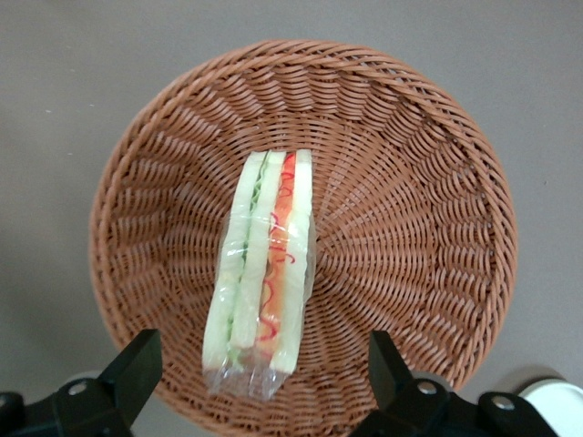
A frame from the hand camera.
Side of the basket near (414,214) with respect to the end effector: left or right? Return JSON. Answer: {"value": "right"}
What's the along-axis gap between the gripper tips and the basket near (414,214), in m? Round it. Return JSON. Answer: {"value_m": 0.12}
